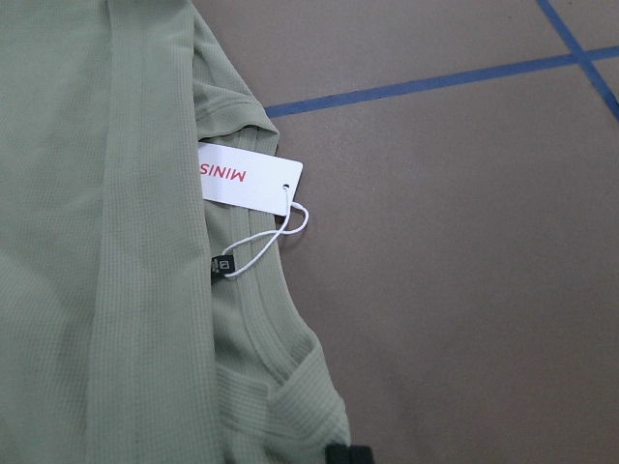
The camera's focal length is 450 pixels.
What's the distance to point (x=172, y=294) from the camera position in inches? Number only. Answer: 9.0
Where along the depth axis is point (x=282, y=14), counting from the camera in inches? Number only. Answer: 13.5
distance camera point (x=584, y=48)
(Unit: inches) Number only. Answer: 13.0
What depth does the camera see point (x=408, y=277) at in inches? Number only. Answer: 9.7
